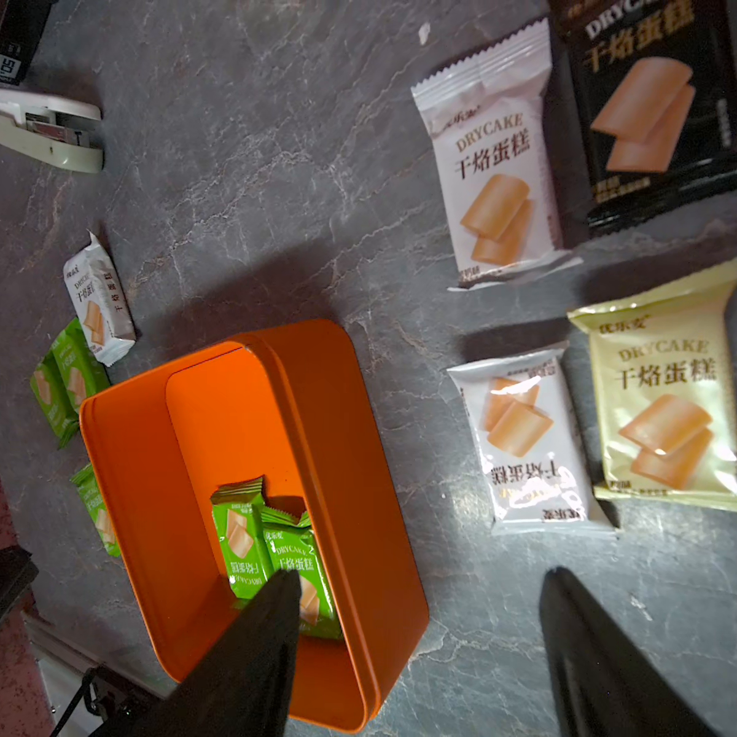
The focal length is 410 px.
Straight-line distance, gripper fingertips to the box at <343, 447>? Report lengths in centimetres. No need to be exact. Format: JSON
=> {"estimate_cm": 11}
